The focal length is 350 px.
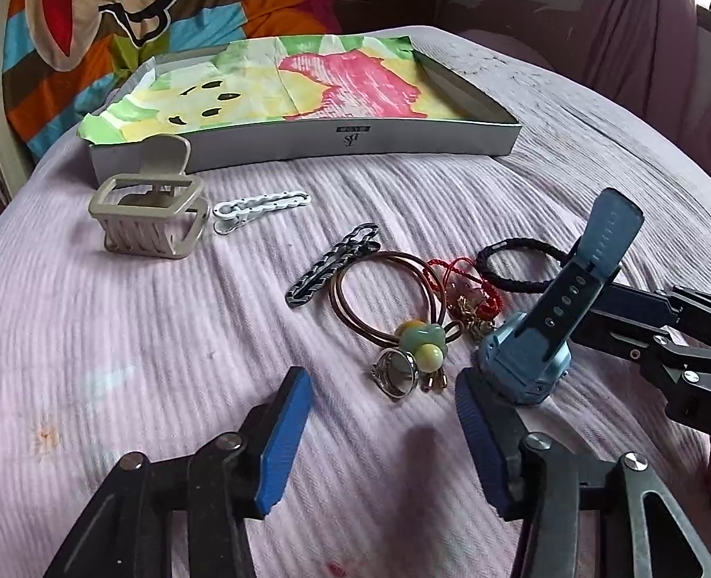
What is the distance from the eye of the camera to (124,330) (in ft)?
0.391

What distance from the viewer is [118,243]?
14.5 centimetres

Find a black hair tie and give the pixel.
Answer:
(518, 264)

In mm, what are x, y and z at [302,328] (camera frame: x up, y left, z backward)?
(-16, 21, -138)

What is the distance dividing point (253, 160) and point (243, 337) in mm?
134

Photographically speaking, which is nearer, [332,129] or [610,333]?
[610,333]

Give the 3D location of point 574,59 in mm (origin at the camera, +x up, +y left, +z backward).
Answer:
(786, -721, -799)

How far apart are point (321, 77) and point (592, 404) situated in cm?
39.5

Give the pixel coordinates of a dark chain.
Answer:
(331,266)

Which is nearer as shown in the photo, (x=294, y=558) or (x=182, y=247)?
(x=294, y=558)

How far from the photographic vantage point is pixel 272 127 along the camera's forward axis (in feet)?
0.640

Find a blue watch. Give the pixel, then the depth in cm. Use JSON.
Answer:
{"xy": [550, 325], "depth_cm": 12.5}

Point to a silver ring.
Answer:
[395, 374]

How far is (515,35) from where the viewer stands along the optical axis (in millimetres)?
1002

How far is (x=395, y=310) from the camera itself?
0.515 ft

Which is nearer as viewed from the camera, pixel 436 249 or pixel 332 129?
pixel 436 249

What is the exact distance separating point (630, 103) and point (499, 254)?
1030 mm

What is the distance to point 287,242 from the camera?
17.0 cm

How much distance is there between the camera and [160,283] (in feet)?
0.455

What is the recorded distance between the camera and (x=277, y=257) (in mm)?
162

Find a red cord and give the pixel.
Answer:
(468, 284)

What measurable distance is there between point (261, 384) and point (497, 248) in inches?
5.86

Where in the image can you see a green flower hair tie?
[419, 339]
